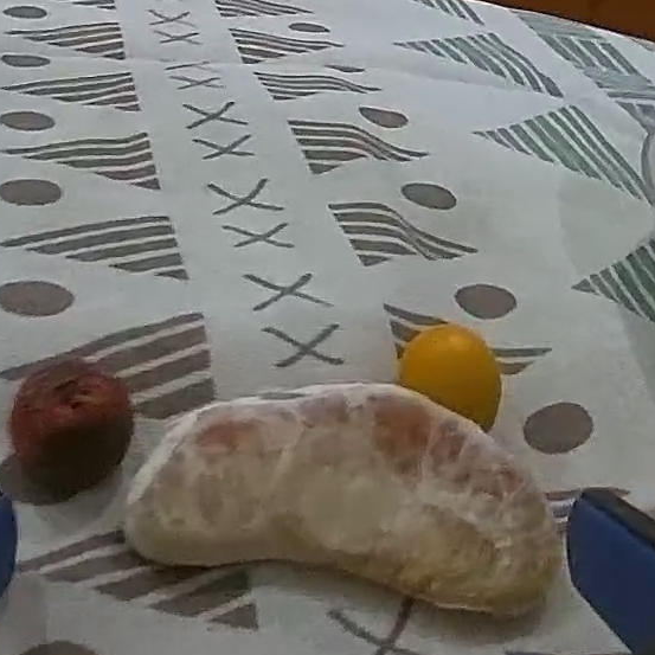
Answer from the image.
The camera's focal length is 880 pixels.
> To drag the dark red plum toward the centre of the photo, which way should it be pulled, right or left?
Right.
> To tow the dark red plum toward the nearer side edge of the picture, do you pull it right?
No.
